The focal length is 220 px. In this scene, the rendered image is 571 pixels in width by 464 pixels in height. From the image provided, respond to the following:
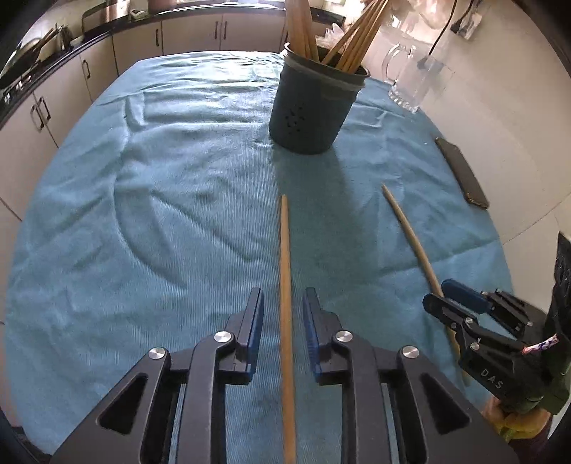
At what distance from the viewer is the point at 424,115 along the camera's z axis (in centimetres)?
39.7

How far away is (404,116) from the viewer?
0.346 meters

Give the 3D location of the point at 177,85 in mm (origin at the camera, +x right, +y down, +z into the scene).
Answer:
(-167, -237, 251)

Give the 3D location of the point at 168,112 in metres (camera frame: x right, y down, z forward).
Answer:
(-0.146, -0.158, 0.216)

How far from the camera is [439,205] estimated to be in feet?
0.783

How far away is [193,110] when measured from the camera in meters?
0.224

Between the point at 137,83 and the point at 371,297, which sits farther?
the point at 137,83

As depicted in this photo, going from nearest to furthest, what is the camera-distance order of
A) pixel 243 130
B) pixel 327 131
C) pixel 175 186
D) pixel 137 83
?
pixel 175 186, pixel 327 131, pixel 243 130, pixel 137 83

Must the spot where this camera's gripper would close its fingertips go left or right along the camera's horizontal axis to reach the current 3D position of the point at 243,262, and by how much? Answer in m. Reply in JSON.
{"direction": "left", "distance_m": 0.029}

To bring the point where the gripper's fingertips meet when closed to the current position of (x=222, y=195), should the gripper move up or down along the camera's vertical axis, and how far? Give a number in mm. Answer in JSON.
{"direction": "up", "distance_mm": 71}

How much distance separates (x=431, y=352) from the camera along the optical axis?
14.6 cm

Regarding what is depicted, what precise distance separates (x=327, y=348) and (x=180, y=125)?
0.254 m

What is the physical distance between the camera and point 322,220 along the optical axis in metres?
0.185

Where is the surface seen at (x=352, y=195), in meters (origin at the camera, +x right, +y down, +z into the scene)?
(0.067, -0.042, 0.207)

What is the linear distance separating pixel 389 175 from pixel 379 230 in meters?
0.089

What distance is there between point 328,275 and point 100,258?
0.183 m

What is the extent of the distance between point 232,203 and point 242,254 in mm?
45

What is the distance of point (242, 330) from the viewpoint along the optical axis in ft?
0.268

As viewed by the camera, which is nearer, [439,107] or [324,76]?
[324,76]

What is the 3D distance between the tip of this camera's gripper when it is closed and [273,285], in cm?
2.2

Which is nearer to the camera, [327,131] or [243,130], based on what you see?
[327,131]

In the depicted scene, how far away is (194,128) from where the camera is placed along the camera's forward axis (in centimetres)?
20.7

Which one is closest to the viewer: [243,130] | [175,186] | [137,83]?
[175,186]

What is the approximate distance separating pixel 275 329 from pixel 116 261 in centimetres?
13.0

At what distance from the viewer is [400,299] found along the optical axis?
0.165 meters

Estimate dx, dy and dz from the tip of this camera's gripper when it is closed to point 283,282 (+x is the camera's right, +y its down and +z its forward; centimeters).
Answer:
(0.0, -0.3, 2.1)
